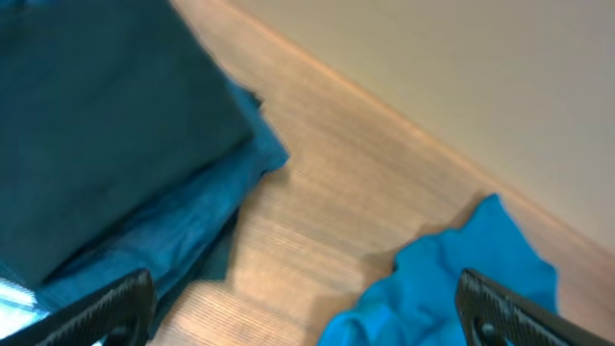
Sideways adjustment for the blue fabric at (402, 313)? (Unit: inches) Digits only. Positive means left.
-4.5
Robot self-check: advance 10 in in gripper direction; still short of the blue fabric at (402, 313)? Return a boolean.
false
